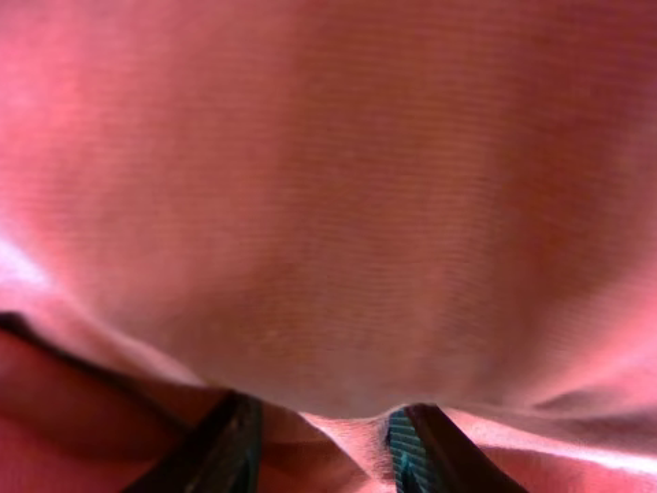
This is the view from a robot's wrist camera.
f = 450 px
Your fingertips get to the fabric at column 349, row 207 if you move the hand 0.4 centimetres to the right, 4.8 centimetres up and 0.8 centimetres back.
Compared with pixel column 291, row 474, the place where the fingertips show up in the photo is higher.
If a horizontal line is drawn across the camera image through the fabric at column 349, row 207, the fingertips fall below it.
